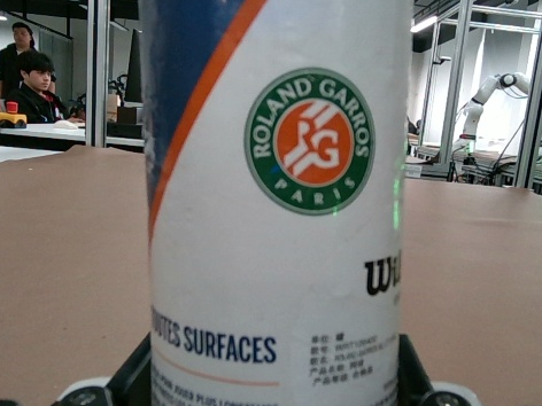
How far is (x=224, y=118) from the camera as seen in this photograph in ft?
0.331

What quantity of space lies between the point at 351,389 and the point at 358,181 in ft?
0.172

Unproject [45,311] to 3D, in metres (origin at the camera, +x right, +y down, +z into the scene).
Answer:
(-0.136, 0.066, 0.281)

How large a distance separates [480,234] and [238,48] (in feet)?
1.881

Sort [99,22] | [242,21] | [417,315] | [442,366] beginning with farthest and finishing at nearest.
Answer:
1. [99,22]
2. [417,315]
3. [442,366]
4. [242,21]

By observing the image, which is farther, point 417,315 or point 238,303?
point 417,315

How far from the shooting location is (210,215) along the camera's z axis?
105mm

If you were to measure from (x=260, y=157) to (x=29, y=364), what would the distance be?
191 mm

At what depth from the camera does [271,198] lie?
0.102 metres

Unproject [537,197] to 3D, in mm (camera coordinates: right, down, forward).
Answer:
(630, -12, 998)

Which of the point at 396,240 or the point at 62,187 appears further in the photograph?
the point at 62,187

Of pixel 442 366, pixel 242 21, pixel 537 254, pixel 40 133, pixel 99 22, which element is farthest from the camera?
pixel 40 133

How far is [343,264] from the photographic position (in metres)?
0.106

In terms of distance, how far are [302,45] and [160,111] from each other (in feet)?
0.124

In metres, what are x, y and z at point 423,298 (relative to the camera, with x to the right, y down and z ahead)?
(0.121, 0.076, 0.345)

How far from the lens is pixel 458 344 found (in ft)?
0.892

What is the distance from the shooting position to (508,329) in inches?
11.68

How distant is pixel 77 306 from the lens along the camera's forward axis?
0.955 feet

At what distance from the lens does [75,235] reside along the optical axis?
44.3cm

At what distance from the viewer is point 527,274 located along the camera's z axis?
42.0 centimetres

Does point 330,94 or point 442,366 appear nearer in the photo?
point 330,94

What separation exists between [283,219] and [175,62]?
0.144ft

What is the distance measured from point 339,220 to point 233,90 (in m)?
0.038
